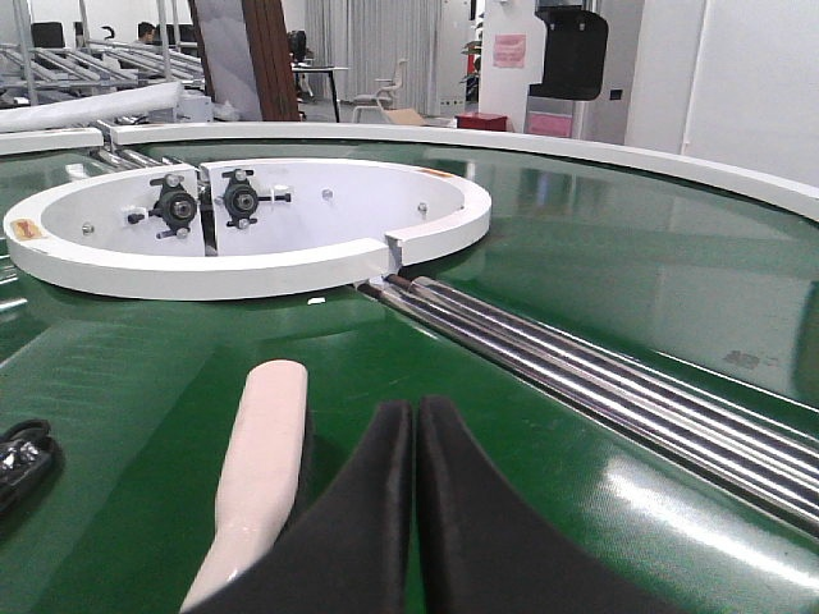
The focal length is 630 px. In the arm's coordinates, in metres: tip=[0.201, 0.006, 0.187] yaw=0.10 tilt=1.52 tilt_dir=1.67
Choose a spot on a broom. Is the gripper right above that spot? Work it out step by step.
Broom: at (262, 448)
Going straight down, the gripper lands: below the picture
Offset right in the picture ≈ -0.069 m
Offset up in the picture ≈ 0.161 m
Picture right, in the arm's axes = (cos(yaw), sin(yaw)) = (cos(0.10), sin(0.10)) = (0.995, 0.100)
Picture up, in the arm's axes = (-sin(yaw), cos(yaw)) = (-0.100, 0.995)
Move = offset right * picture right + offset up * picture up = -0.069 * (0.995, 0.100) + 0.161 * (-0.100, 0.995) = (-0.085, 0.153) m
Goal = tip + move = (0.201, 0.006) + (-0.085, 0.153) = (0.116, 0.159) m
Distance to move = sqrt((-0.085)^2 + 0.153^2) = 0.175 m
Lined up (within 0.02 m)? 0.175 >= 0.02, so no
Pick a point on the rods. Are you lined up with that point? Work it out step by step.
Rods: at (614, 376)
Going straight down, the gripper lands: below the picture
Offset right in the picture ≈ 0.172 m
Offset up in the picture ≈ 0.334 m
Picture right, in the arm's axes = (cos(yaw), sin(yaw)) = (cos(0.10), sin(0.10)) = (0.995, 0.100)
Picture up, in the arm's axes = (-sin(yaw), cos(yaw)) = (-0.100, 0.995)
Move = offset right * picture right + offset up * picture up = 0.172 * (0.995, 0.100) + 0.334 * (-0.100, 0.995) = (0.138, 0.350) m
Goal = tip + move = (0.201, 0.006) + (0.138, 0.350) = (0.339, 0.356) m
Distance to move = sqrt(0.138^2 + 0.350^2) = 0.376 m
Lined up (within 0.02 m)? 0.376 >= 0.02, so no
